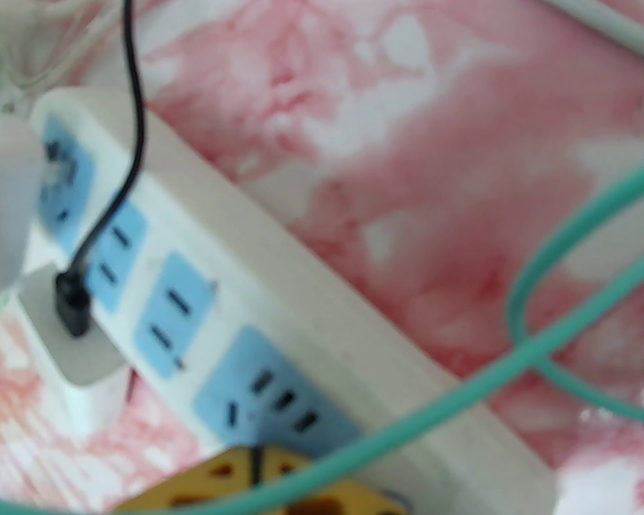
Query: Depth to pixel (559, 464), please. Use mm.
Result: approximately 90 millimetres
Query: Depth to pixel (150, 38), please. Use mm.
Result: approximately 121 millimetres
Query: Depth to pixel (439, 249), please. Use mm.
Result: approximately 96 millimetres
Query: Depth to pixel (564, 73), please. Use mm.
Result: approximately 75 millimetres
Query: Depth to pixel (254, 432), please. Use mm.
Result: approximately 92 millimetres
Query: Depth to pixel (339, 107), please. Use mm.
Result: approximately 100 millimetres
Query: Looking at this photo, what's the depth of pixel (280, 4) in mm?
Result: approximately 100 millimetres
